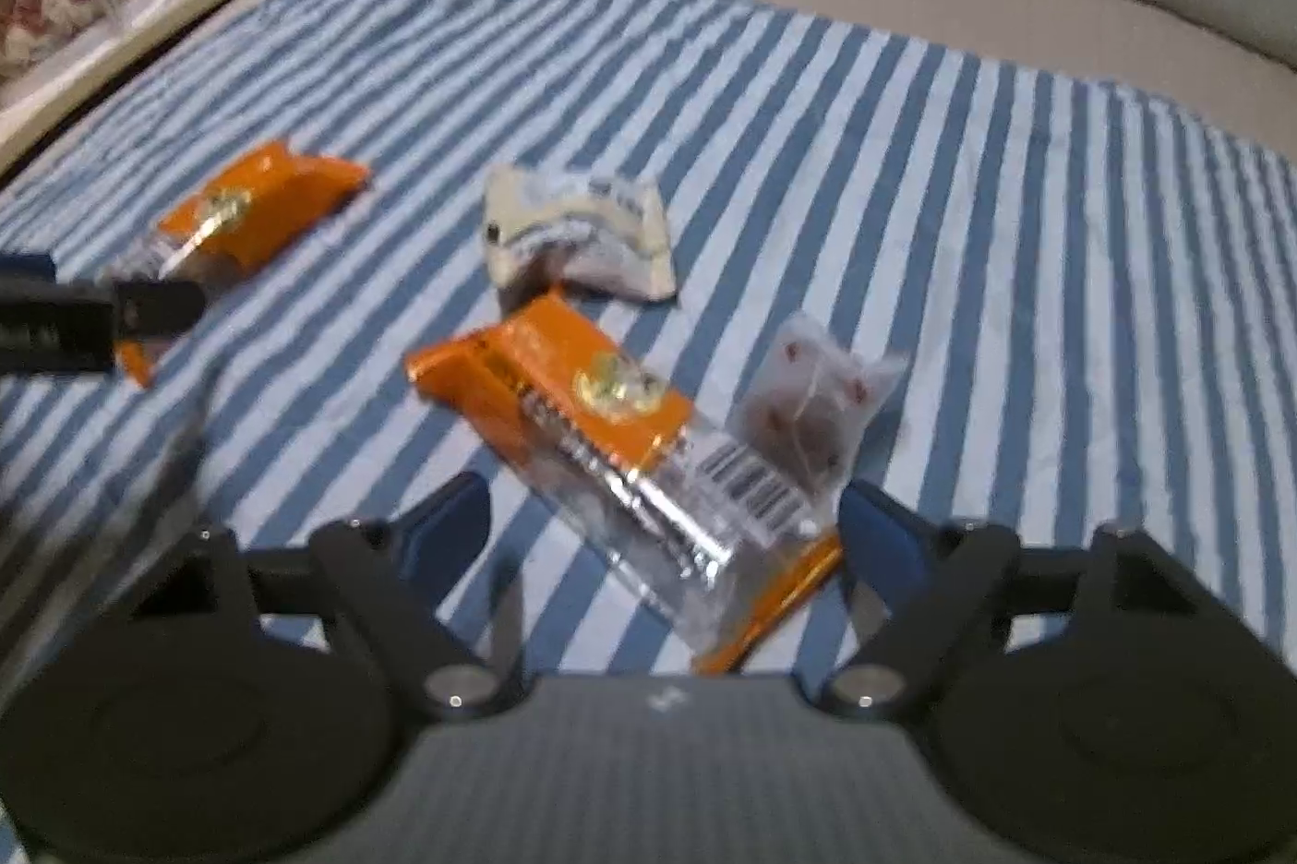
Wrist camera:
**How far does the camera sit from the white packet?**
9.4 inches or so.

**Would the white packet make it through a 6 inches-wide passage?**
Yes

